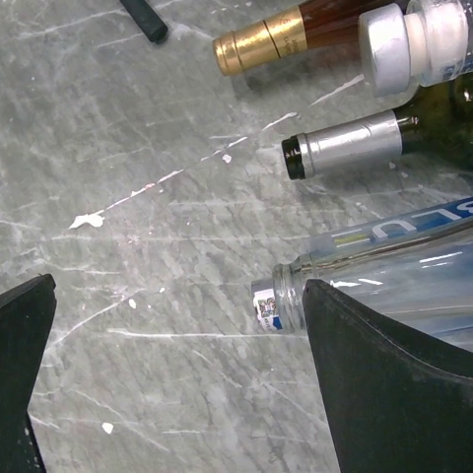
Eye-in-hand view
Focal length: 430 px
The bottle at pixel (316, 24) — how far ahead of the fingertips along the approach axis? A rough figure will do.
8 in.
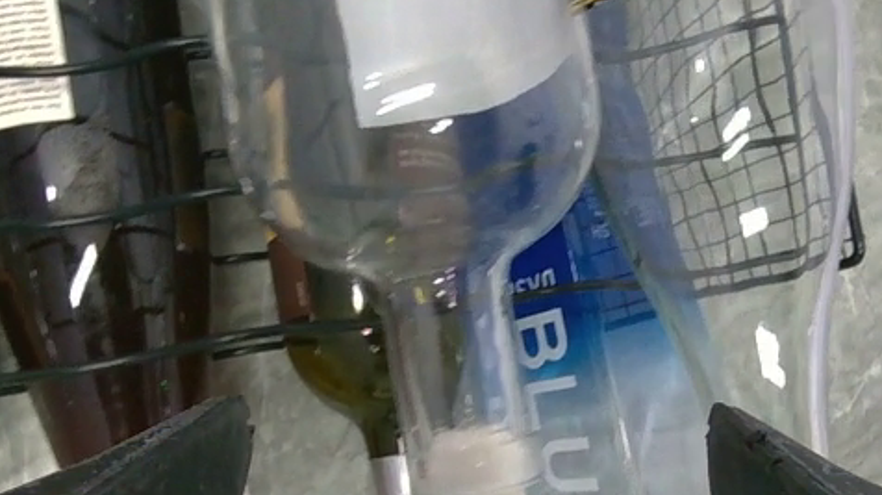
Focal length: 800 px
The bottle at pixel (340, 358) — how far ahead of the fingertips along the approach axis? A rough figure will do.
3 in.
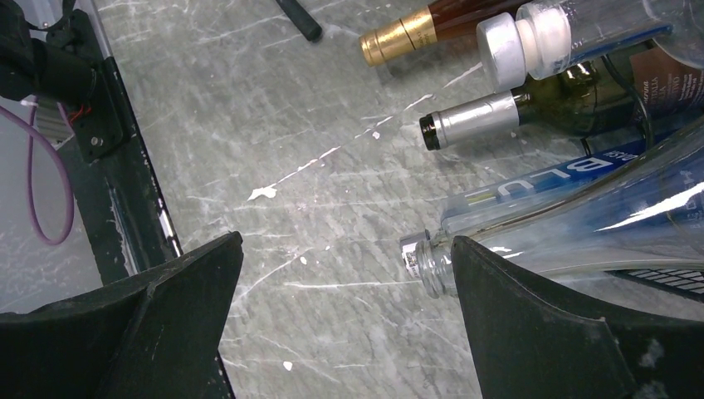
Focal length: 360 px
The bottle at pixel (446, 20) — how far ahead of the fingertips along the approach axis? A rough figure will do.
8 in.
